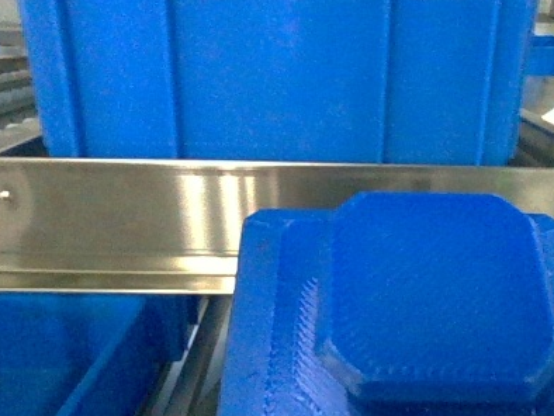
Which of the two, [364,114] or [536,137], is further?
[536,137]

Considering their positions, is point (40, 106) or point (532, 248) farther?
point (40, 106)

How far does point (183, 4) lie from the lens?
35.5cm

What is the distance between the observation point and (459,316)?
0.060m

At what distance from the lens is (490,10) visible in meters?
0.341

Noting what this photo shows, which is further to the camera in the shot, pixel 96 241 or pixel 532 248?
pixel 96 241

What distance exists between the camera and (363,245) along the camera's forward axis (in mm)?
66

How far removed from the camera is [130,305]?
1.011 meters

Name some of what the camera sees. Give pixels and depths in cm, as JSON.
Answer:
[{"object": "tall blue container", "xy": [287, 28], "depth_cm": 35.4}, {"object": "shelf rail", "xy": [90, 218], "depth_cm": 39.5}]

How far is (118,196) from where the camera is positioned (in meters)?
0.386

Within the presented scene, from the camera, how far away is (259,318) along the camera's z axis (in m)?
0.066

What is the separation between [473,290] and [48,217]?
1.242ft

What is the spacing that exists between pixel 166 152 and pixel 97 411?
57.4cm

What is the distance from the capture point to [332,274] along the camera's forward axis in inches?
2.47

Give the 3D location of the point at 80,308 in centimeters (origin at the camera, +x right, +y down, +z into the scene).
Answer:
(-34.4, 18.0, 103.5)

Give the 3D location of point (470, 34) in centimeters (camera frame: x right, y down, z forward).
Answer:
(11.8, -10.6, 34.6)

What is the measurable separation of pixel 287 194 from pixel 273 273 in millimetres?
306
